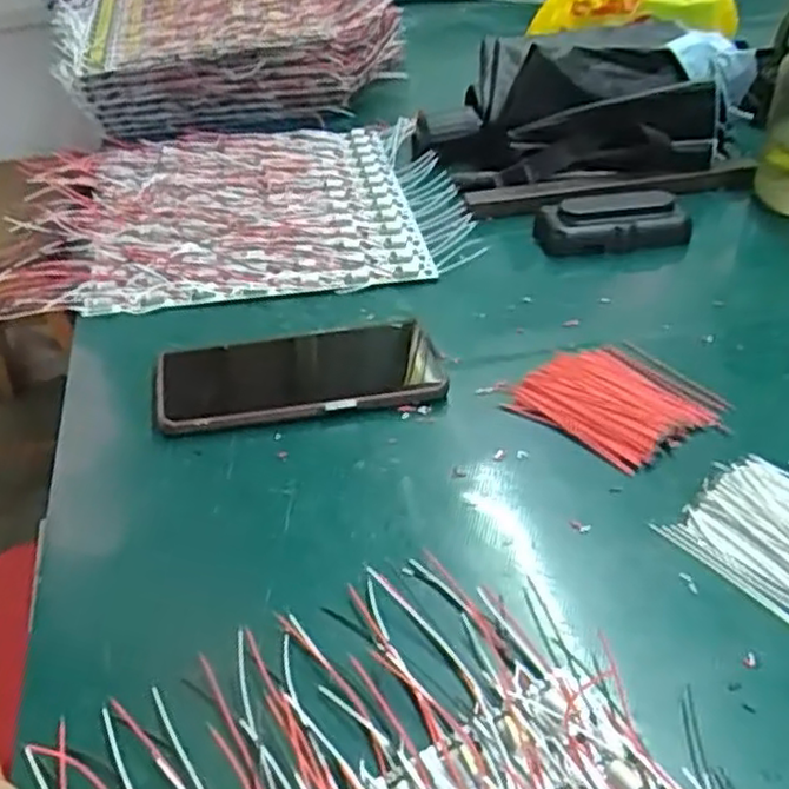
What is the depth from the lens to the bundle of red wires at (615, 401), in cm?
46.6
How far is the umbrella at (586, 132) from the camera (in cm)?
67.0
